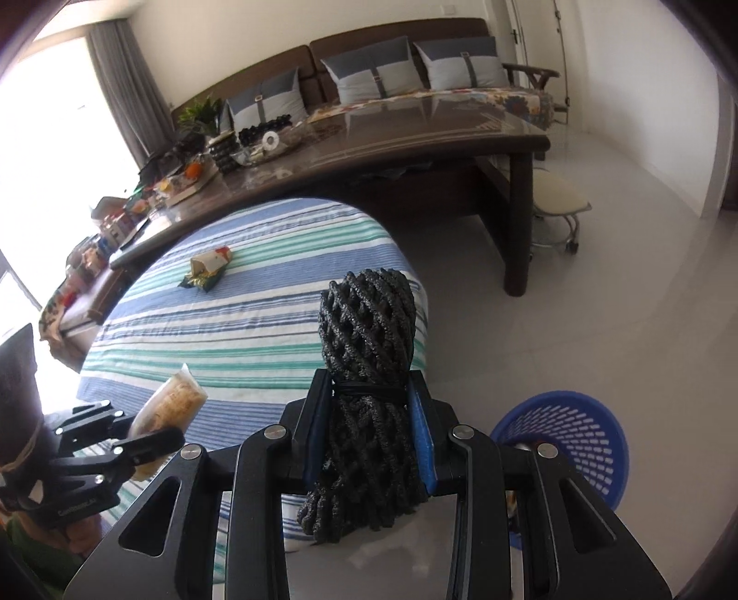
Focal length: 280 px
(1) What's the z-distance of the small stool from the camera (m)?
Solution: ~0.709m
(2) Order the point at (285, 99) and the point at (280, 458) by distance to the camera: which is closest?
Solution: the point at (280, 458)
